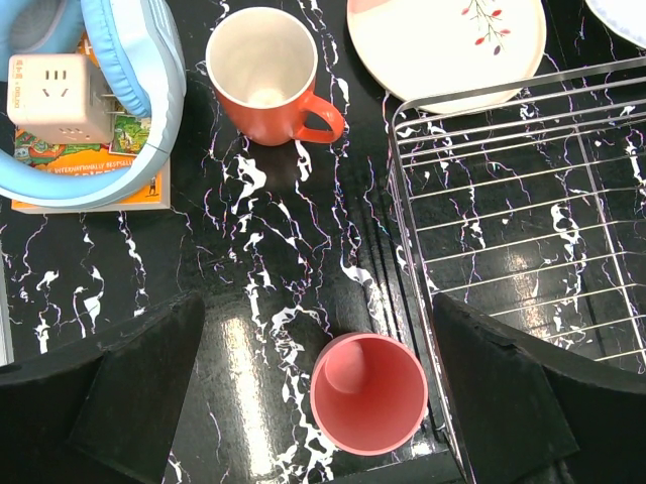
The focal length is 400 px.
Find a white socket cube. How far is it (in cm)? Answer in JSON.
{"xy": [56, 96], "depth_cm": 29.8}
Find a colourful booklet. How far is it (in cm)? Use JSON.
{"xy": [92, 166], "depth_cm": 34.8}
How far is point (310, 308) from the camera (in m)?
0.367
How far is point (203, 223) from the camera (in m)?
0.371
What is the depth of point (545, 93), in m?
0.412
